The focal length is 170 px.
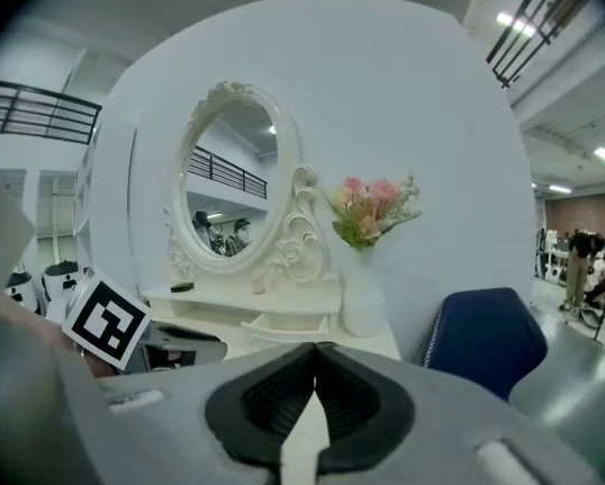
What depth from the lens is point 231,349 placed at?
337mm

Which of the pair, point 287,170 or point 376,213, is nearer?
point 376,213

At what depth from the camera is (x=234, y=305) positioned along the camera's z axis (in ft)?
1.237

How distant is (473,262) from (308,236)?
47.6cm

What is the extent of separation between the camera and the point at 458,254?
1.167ft

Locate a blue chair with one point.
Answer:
(485, 334)

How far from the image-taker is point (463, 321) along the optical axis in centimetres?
30.6

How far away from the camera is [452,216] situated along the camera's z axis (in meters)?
0.358

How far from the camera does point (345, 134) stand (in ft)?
1.398

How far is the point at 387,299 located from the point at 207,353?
43.1 cm

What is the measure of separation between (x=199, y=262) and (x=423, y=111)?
0.858m

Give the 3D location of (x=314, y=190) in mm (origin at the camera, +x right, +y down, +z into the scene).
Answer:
(31, -140, 449)

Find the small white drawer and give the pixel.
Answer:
[292, 332]

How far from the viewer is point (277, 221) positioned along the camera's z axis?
0.458m

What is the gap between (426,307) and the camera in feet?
1.261

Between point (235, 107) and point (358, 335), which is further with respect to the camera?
point (235, 107)

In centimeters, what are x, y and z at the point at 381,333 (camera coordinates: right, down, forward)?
(18.2, 20.9, 33.4)

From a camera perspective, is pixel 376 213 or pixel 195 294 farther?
pixel 195 294

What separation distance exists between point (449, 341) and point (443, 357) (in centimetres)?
4.4
